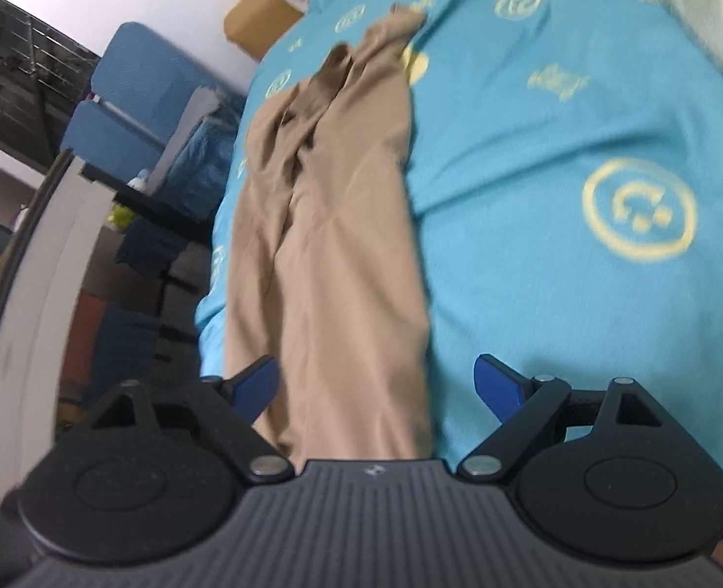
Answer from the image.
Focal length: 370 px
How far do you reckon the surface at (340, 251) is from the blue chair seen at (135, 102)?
about 142.5 cm
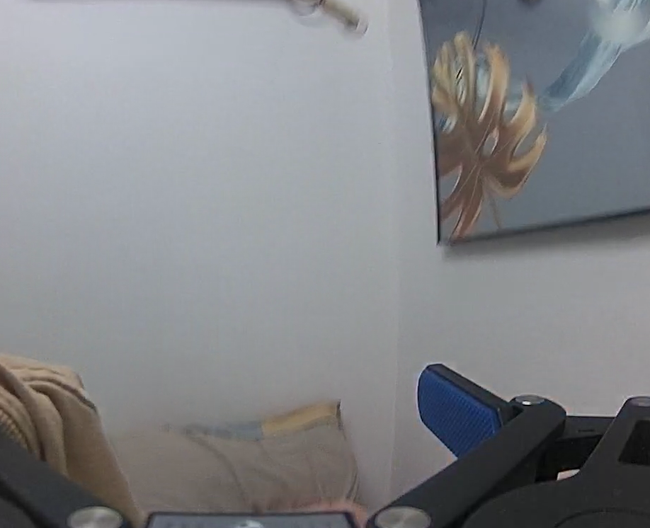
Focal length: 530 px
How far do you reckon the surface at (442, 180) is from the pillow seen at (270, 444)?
about 81.6 cm
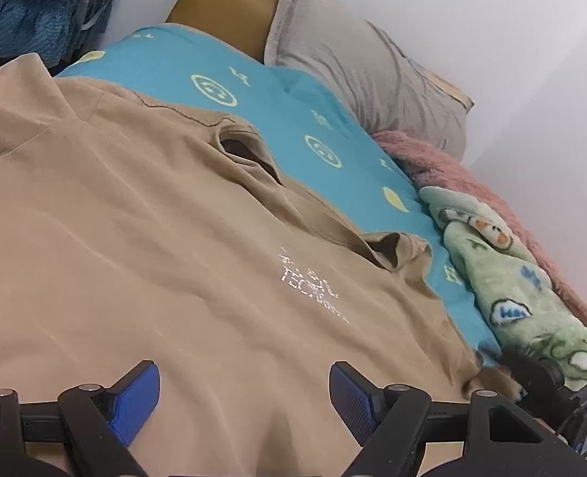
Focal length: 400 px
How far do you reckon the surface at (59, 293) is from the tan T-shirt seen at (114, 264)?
about 4.2 cm
